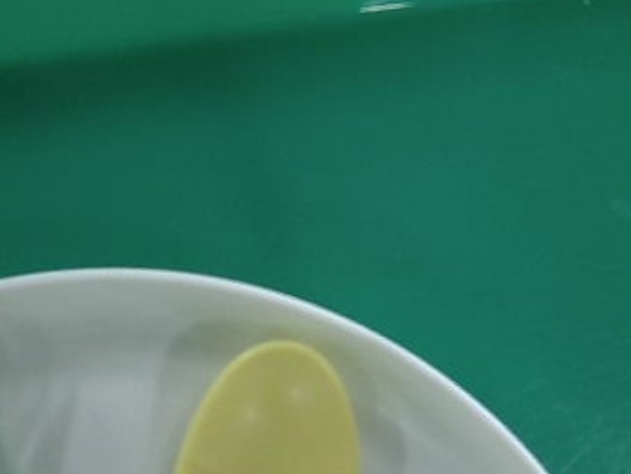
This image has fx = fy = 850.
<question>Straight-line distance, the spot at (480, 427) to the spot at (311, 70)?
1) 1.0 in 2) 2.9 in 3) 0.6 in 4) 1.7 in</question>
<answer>2)</answer>
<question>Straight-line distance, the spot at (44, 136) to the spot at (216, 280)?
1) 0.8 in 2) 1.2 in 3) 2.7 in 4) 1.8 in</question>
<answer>4)</answer>
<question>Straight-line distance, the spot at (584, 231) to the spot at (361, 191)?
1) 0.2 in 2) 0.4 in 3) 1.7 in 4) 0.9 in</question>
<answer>3)</answer>
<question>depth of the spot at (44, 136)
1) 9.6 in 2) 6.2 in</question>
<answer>2)</answer>
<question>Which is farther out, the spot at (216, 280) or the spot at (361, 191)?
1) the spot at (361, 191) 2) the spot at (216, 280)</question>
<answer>1)</answer>
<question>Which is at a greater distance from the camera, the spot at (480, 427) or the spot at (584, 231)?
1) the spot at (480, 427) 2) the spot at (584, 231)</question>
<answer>2)</answer>
